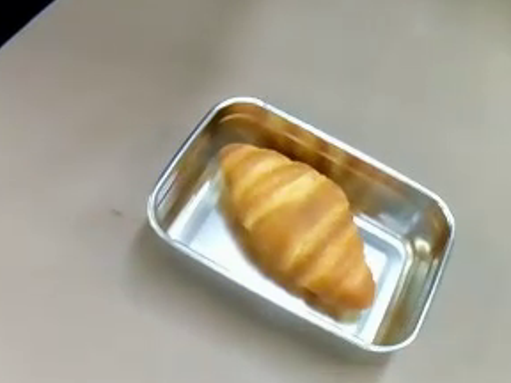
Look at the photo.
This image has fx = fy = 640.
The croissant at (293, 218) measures 7.5 cm across.
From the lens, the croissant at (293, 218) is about 41.5 cm away.
